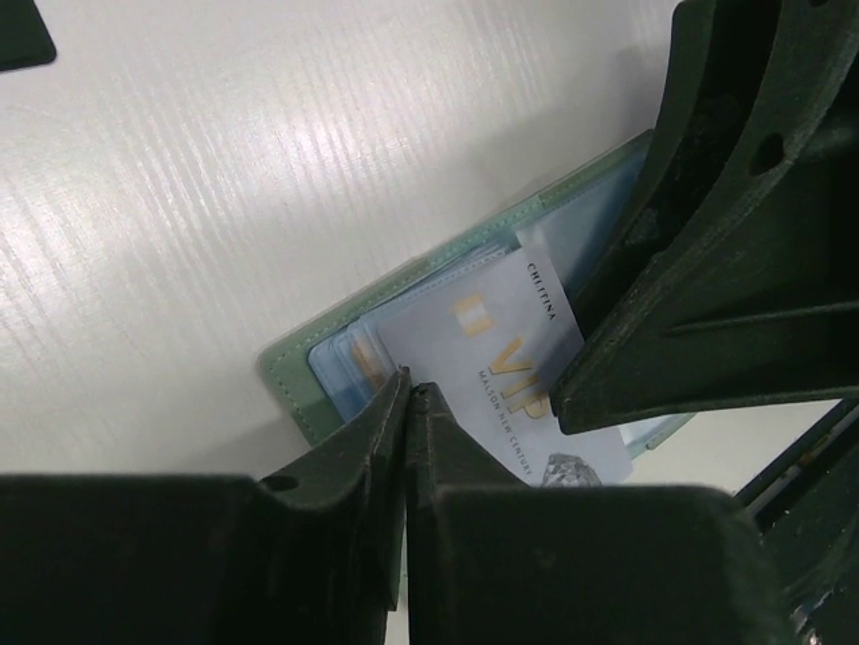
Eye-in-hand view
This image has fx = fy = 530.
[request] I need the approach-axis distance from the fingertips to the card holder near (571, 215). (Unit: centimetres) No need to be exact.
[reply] 6
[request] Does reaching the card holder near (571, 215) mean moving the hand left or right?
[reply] right
